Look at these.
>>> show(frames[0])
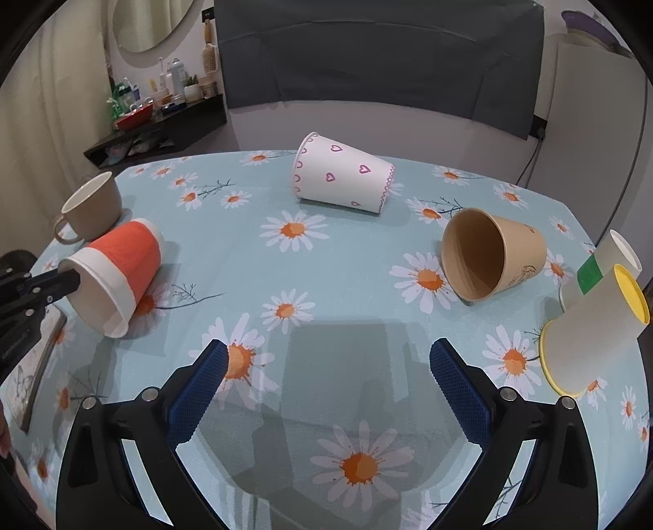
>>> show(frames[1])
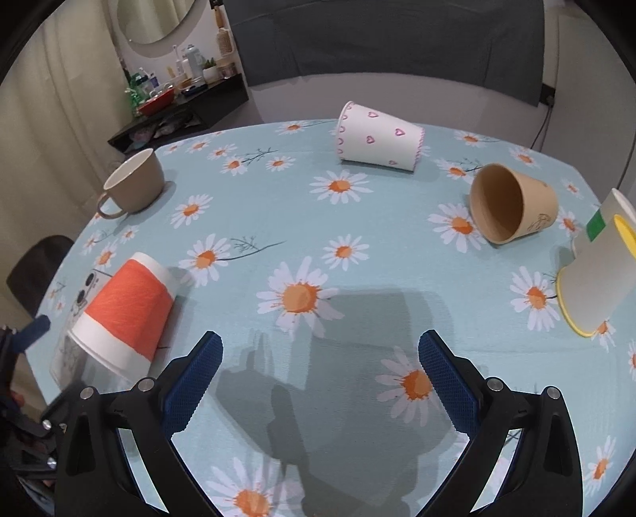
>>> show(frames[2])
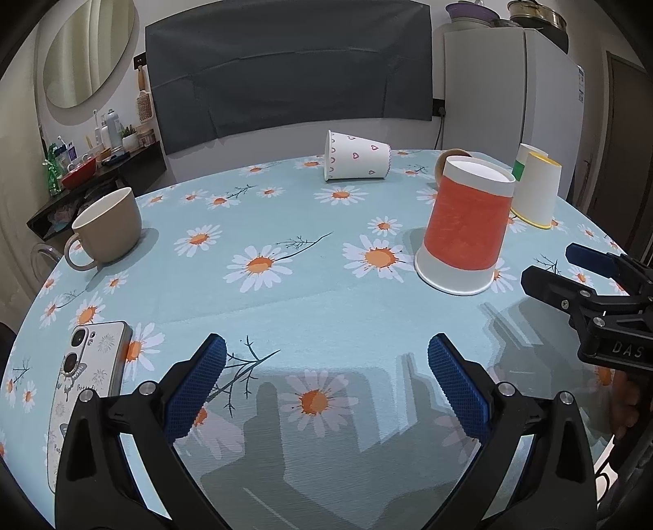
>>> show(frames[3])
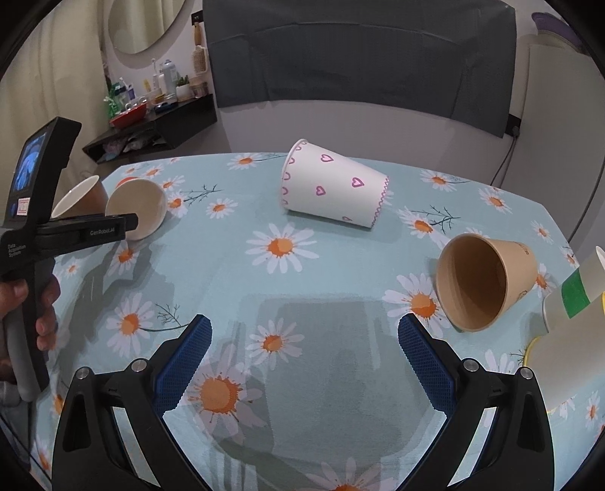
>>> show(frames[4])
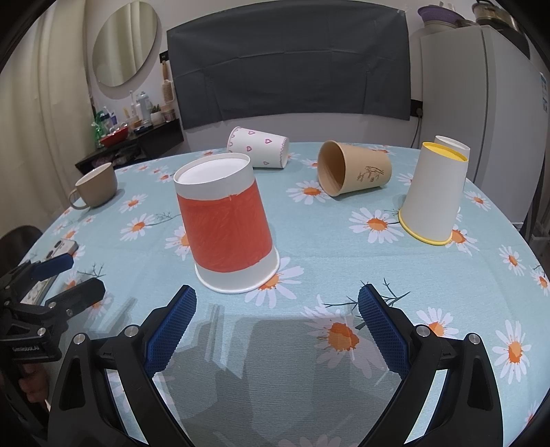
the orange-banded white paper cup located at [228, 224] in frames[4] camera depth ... 129 mm
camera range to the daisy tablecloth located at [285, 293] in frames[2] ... 187 mm
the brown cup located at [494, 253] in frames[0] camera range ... 189 mm
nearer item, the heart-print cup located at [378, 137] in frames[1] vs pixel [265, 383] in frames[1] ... pixel [265, 383] in frames[1]
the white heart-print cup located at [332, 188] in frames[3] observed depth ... 192 mm
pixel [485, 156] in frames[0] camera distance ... 718 mm
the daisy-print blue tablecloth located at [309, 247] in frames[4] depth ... 194 mm
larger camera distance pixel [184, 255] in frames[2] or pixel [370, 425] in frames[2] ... pixel [184, 255] in frames[2]
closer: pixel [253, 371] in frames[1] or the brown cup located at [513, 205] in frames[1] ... pixel [253, 371] in frames[1]
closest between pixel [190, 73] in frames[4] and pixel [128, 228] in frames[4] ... pixel [128, 228] in frames[4]
